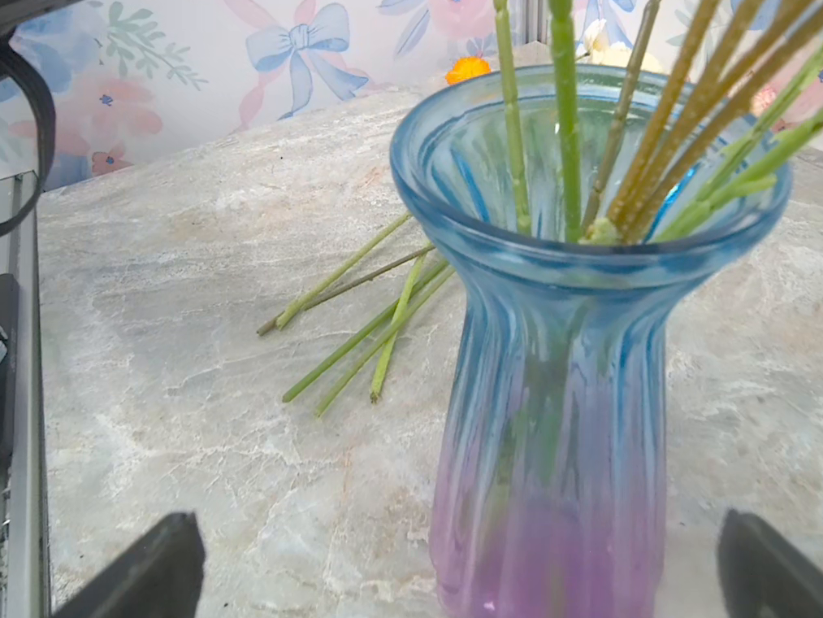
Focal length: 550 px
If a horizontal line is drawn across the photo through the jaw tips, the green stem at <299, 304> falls above it.
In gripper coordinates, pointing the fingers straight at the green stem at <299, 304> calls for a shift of 121mm to the left and 153mm down.
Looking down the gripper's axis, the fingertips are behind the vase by 61mm.
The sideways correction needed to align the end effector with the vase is 42mm to the right.
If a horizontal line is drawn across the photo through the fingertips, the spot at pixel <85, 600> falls below it.
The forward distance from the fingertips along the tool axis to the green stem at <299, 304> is 298mm.
